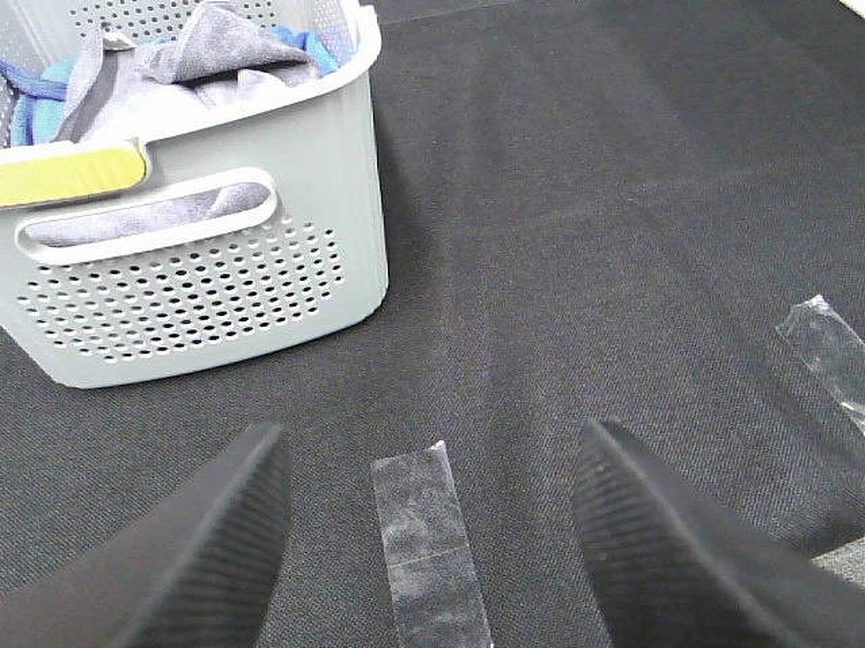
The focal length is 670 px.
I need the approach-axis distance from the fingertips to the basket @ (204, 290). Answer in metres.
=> approx. 0.247 metres
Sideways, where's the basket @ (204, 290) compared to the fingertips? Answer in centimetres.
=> left: 12.1 centimetres
